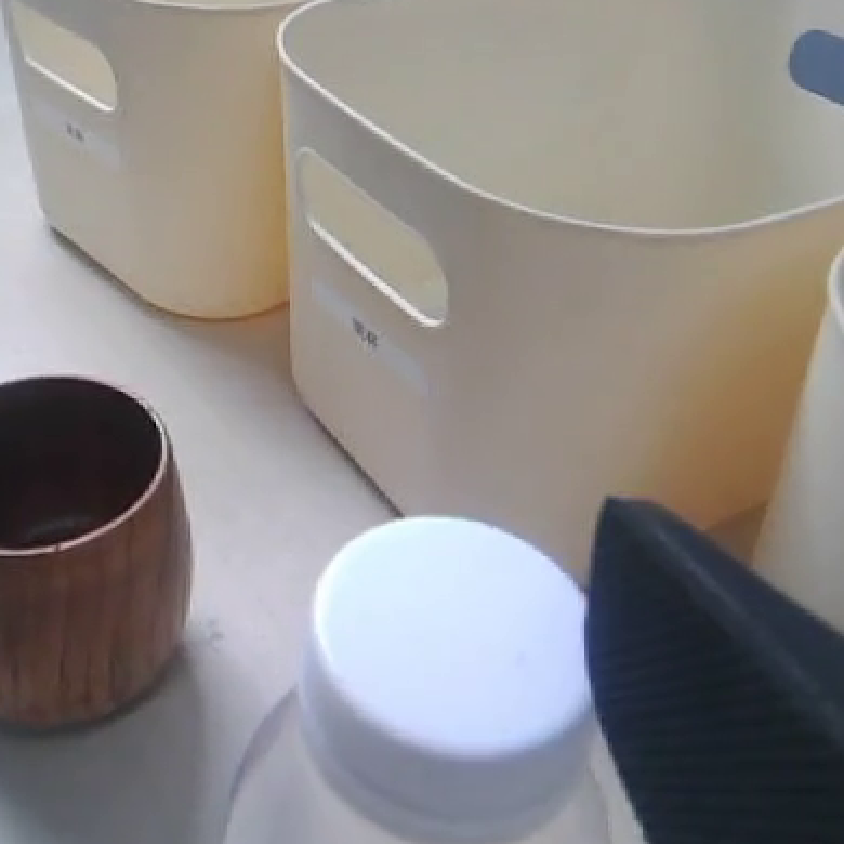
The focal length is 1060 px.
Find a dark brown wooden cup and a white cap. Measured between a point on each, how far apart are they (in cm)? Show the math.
Dark brown wooden cup: pixel (53, 470), depth ≈ 31.4 cm
White cap: pixel (446, 704), depth ≈ 12.8 cm
Gap across the image ≈ 8.7 cm
Depth gap = 31.4 - 12.8 = 18.6 cm
Total distance = √(gap across the image² + depth gap²) = √(8.7² + 18.6²) = 20.5 cm
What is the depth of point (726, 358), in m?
0.277
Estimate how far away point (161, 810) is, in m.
0.274
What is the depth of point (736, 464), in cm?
32.1
